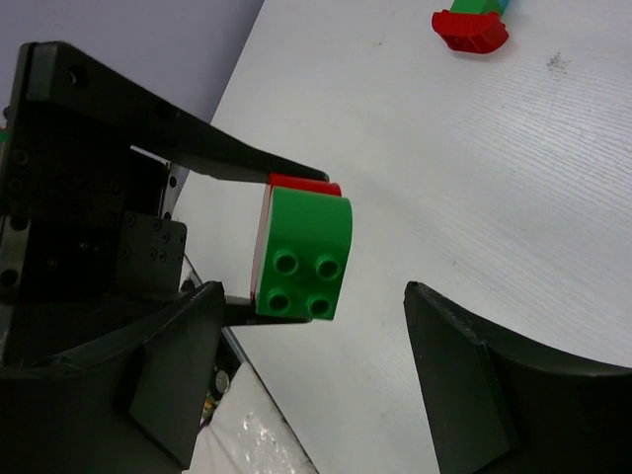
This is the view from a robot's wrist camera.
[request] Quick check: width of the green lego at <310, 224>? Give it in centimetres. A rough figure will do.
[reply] The green lego at <310, 224>: about 3 centimetres.
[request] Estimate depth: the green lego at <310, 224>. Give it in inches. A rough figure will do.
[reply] Approximately 6 inches.
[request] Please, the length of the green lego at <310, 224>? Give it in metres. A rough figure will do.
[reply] Estimated 0.05 metres.
